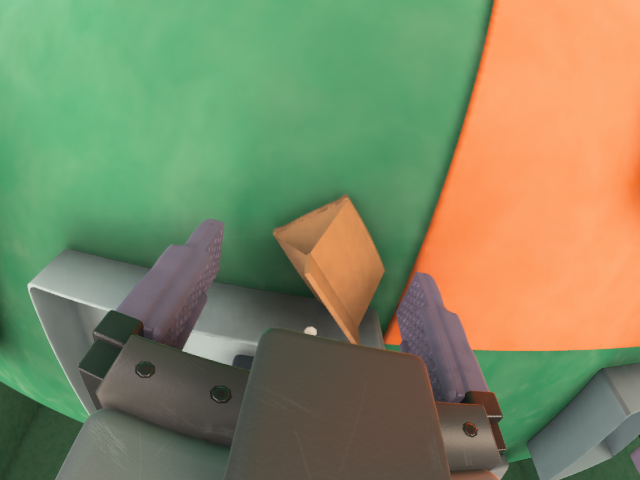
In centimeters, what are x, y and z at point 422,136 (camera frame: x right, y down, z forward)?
(5.0, -5.1, 14.7)

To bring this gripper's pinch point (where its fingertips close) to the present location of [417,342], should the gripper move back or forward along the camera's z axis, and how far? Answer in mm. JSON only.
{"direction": "back", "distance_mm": 27}

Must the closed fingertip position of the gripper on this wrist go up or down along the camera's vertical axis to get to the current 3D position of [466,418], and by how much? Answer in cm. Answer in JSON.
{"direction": "down", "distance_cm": 3.1}

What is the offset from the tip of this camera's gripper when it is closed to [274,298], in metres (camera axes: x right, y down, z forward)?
(-0.024, 0.018, 0.025)

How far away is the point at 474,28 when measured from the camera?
12.0cm

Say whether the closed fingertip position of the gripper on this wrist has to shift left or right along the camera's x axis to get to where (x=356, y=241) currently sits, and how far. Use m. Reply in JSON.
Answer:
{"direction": "right", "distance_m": 0.020}

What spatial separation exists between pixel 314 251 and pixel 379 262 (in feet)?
0.18

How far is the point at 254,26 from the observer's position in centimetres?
12.2

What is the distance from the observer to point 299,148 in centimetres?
15.1

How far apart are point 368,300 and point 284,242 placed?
2.03 inches

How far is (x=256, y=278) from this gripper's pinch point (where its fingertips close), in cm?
4.6

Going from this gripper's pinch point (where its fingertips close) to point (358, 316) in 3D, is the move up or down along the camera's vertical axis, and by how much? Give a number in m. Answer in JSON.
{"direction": "down", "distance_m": 0.022}

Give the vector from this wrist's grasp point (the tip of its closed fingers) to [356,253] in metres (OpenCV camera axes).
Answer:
(0.020, -0.009, -0.001)

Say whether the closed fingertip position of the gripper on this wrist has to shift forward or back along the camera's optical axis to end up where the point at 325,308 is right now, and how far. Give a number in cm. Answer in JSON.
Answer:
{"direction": "forward", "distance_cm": 2.6}

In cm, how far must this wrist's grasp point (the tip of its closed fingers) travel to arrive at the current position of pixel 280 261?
3.1

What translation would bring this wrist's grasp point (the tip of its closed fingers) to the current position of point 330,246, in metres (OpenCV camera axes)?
(0.007, -0.012, -0.016)

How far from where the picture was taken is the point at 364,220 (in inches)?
6.66

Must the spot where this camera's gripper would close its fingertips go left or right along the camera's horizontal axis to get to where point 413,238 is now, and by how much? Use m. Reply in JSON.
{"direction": "right", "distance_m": 0.054}

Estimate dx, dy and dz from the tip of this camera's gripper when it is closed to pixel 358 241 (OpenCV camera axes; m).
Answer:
(0.021, -0.014, 0.002)

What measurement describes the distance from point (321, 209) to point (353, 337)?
0.06 m
